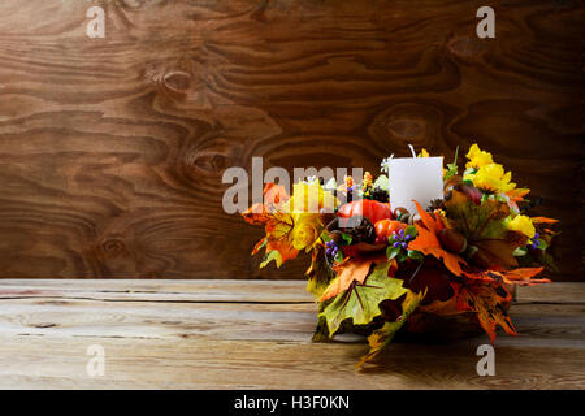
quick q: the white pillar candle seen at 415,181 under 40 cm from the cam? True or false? false
